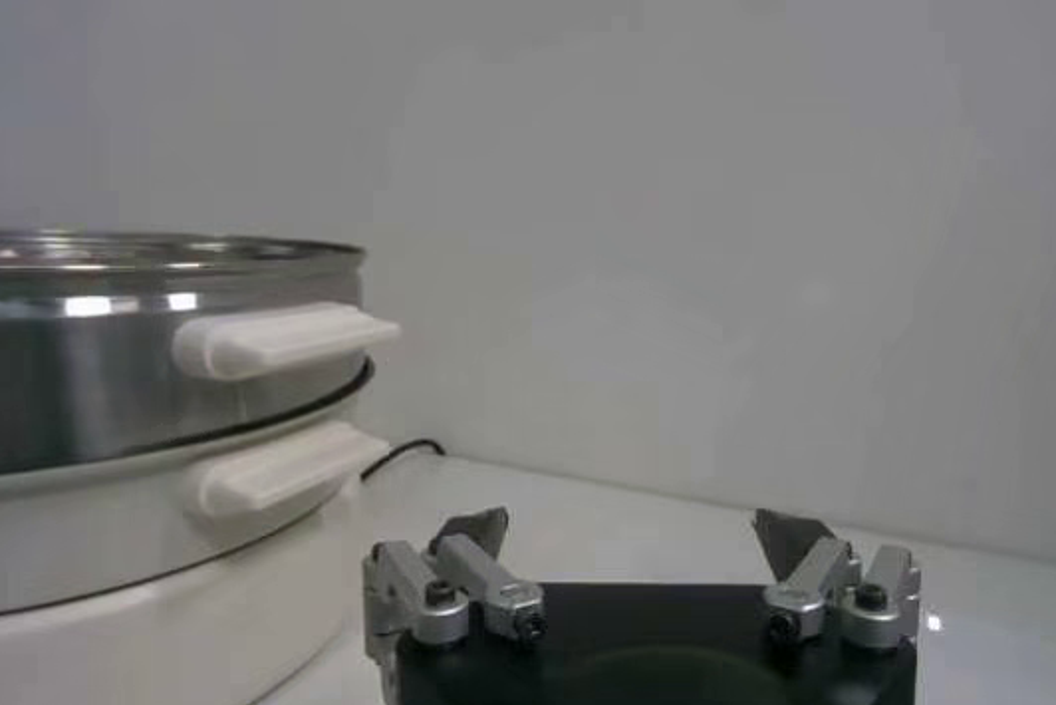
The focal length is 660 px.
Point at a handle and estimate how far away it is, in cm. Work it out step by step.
Location: (245, 346)
Opposite edges: (173, 354), (397, 327)
Size in pixels = √((397 - 173)² + (354 - 327)²) = 226 px
True size ≈ 9.4 cm
Depth = focal length · true size / size in pixels = 660 · 9.4 / 226 = 27.5 cm
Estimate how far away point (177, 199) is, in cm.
75.4
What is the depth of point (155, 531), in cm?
26.5
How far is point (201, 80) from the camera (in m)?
0.710
